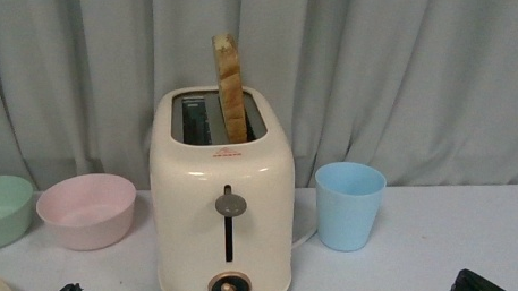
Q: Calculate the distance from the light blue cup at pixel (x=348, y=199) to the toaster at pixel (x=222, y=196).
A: 180 millimeters
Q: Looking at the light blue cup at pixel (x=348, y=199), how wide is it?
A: 66 millimeters
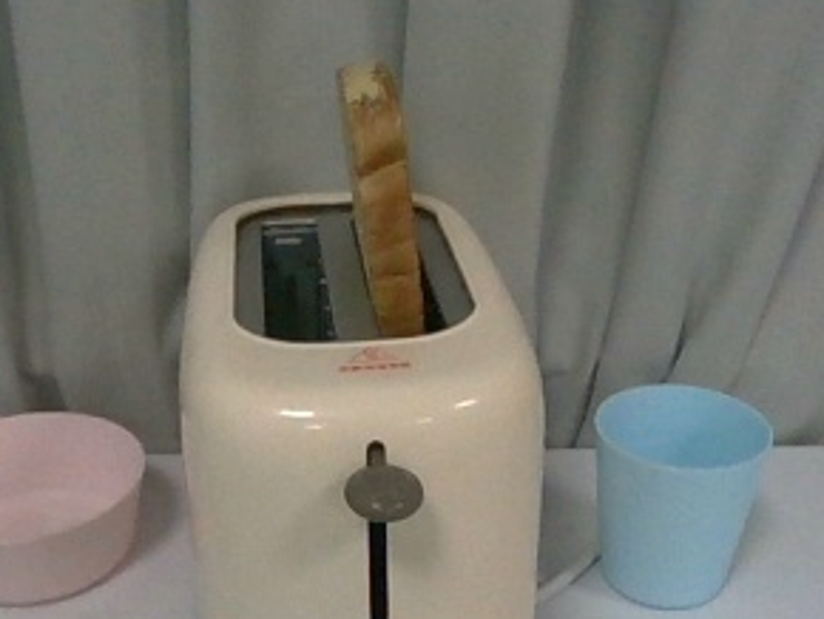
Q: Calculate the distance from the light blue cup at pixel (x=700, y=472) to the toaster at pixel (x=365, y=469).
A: 183 millimeters
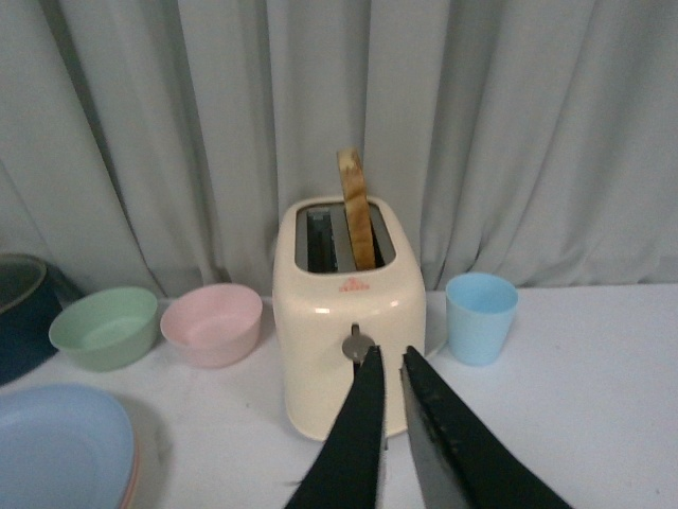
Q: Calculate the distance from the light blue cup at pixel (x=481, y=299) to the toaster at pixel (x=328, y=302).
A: 239 millimeters
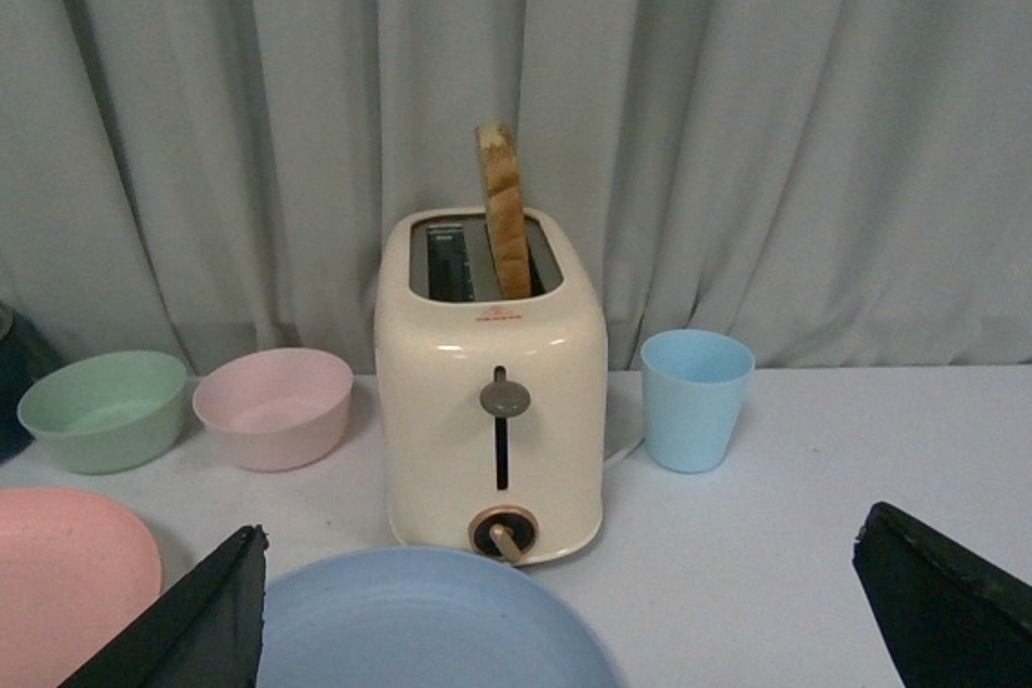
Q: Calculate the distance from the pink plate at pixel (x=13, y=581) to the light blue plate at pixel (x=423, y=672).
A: 260 millimeters
